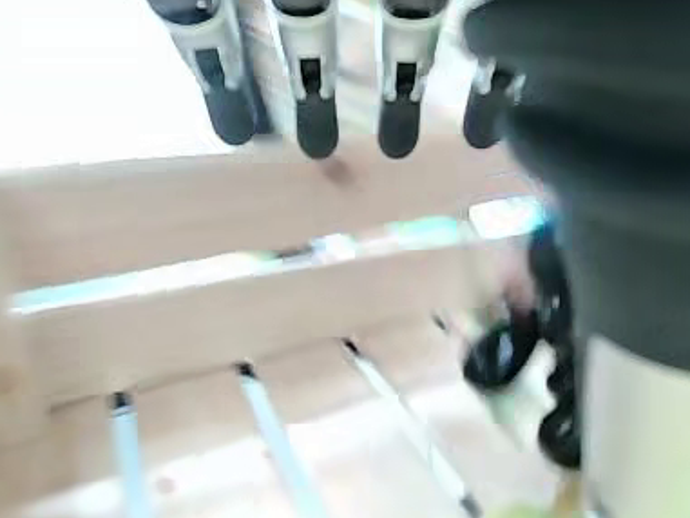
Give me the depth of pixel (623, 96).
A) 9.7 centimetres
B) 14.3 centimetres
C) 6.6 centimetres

C) 6.6 centimetres

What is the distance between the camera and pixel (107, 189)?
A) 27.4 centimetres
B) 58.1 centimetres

A) 27.4 centimetres

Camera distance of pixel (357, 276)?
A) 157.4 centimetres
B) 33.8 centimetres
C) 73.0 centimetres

B) 33.8 centimetres

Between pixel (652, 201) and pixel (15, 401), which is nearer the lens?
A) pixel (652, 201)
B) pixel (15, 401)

A) pixel (652, 201)

